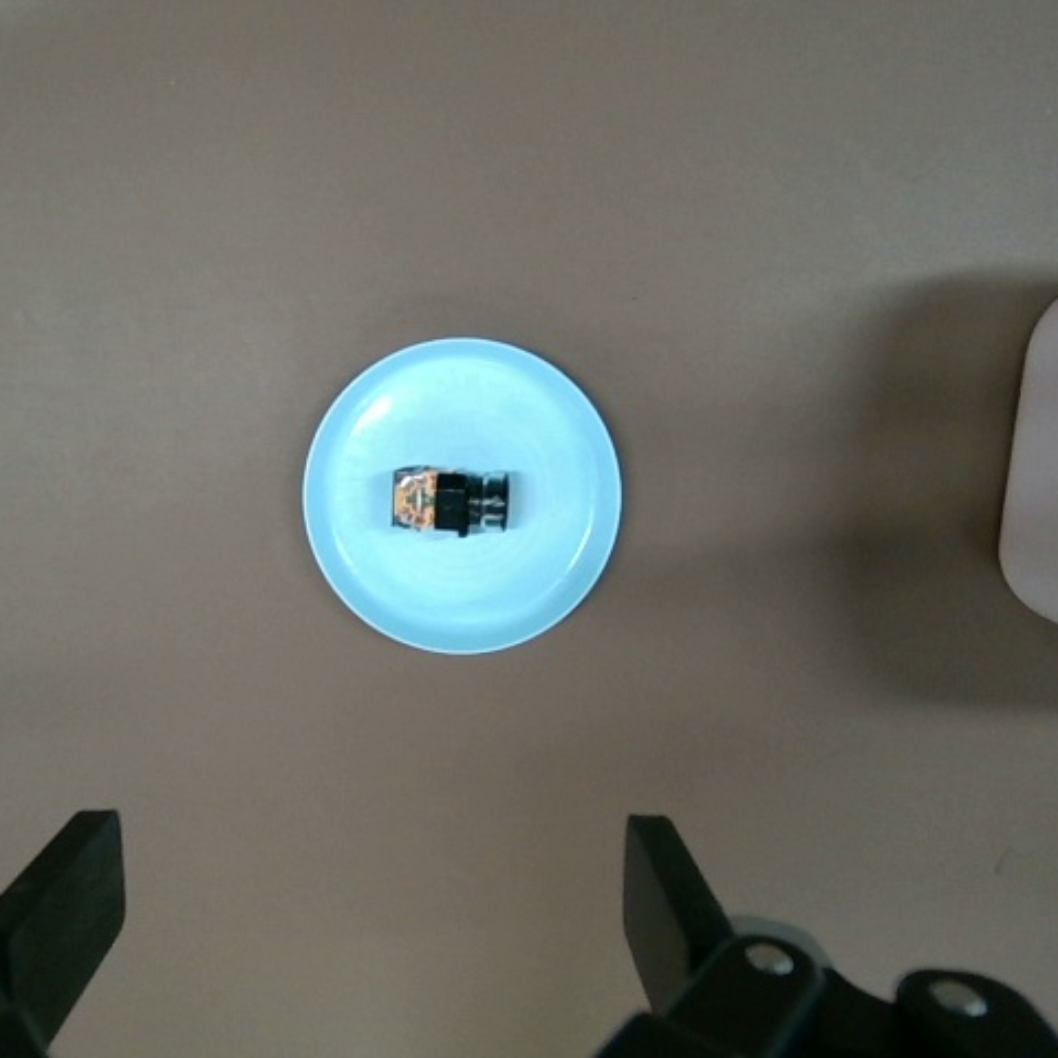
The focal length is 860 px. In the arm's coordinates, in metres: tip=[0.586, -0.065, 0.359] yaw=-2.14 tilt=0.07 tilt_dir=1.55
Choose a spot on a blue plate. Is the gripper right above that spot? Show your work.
Blue plate: at (477, 406)
Where the gripper would land: (448, 566)
Gap right in the image ≈ 0.019 m
Gap up in the image ≈ 0.095 m
Image right, in the arm's axes = (cos(yaw), sin(yaw)) = (cos(-2.14), sin(-2.14)) = (-0.539, -0.842)
Image up, in the arm's axes = (-sin(yaw), cos(yaw)) = (0.842, -0.539)
Move = gap right × image right + gap up × image up = 0.019 × (-0.539, -0.842) + 0.095 × (0.842, -0.539) = (0.070, -0.067) m
New position = tip + move = (0.586, -0.065) + (0.070, -0.067) = (0.656, -0.132) m
Distance to move = √(0.070² + (-0.067)²) = 0.097 m
Lined up (within 0.02 m)? 0.097 ≥ 0.02, so no
